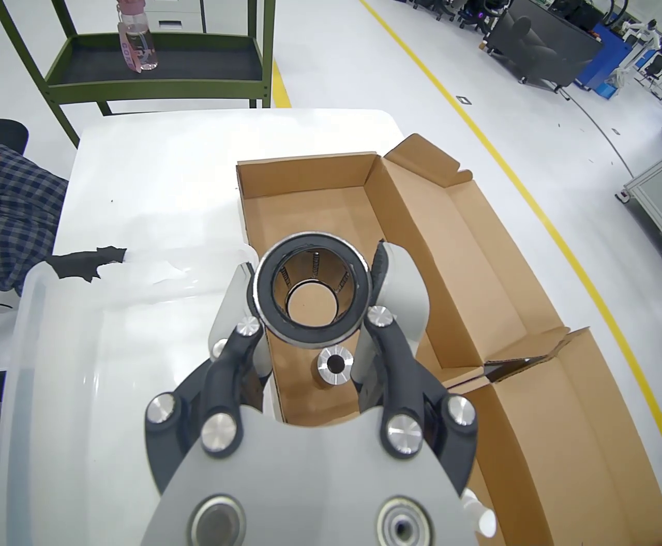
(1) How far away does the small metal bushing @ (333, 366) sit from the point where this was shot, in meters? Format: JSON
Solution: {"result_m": 0.243}
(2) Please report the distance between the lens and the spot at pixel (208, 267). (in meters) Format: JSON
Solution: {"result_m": 0.252}
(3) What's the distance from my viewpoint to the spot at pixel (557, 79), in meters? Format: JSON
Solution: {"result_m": 2.431}
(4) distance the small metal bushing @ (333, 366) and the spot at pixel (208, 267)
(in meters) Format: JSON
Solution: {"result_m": 0.162}
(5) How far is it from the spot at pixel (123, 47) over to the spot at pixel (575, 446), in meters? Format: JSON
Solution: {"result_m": 1.385}
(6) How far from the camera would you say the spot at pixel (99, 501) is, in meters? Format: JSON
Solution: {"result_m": 0.201}
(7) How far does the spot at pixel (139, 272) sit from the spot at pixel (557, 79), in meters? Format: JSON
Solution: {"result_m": 4.087}
